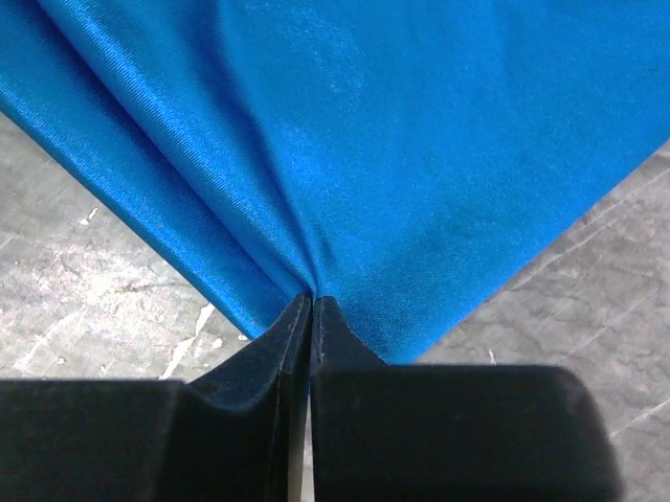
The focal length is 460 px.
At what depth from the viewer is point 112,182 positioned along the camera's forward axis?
0.14 metres

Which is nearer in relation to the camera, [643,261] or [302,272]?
[302,272]

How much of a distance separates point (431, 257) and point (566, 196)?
0.170 ft

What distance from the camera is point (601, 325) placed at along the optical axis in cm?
16.9

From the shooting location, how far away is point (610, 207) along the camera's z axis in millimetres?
164

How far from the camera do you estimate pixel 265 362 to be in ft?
0.29

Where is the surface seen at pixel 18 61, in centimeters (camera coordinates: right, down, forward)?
(-9.2, -5.5, 12.9)

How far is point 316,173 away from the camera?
147 millimetres

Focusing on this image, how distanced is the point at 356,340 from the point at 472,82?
3.83 inches

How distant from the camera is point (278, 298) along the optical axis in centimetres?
15.1

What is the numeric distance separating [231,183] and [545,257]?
113 mm

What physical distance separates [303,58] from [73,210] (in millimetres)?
88

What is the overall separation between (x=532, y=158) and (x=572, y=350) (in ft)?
0.24

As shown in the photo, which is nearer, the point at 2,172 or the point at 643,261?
the point at 2,172

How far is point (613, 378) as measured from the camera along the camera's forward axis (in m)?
0.17

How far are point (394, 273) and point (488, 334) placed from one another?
0.04 m

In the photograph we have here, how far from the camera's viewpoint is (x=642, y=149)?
0.16 meters

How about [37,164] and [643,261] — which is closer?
[37,164]

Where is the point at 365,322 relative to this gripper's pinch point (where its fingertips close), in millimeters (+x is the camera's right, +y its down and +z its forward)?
(17, 6, 4)

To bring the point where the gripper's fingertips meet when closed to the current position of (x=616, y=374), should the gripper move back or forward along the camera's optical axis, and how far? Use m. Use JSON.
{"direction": "forward", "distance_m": 0.023}

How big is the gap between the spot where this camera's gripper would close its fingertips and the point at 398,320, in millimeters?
29

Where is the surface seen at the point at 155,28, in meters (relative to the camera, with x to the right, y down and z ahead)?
(-0.053, -0.066, 0.133)

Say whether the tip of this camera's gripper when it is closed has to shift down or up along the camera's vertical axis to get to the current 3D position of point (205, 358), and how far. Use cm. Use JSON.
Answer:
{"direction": "down", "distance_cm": 1.9}

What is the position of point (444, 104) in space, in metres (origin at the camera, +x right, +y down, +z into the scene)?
(0.036, -0.048, 0.148)

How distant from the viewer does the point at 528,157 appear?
153mm
